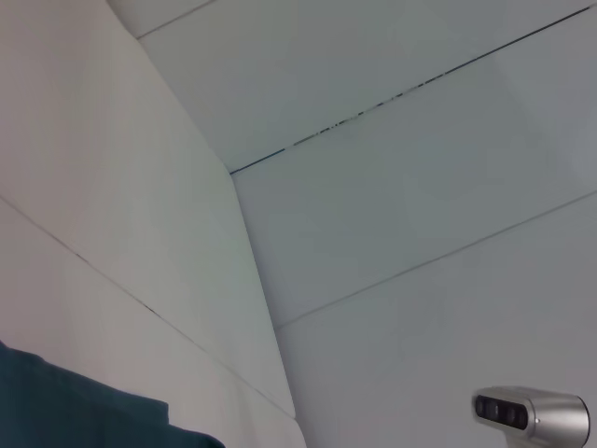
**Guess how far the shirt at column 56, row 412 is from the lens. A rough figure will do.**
35 cm

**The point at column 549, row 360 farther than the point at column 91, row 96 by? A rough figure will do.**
22 cm

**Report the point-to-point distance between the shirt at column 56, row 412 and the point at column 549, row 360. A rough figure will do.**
77 cm

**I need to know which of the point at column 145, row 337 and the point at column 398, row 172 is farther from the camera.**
The point at column 398, row 172

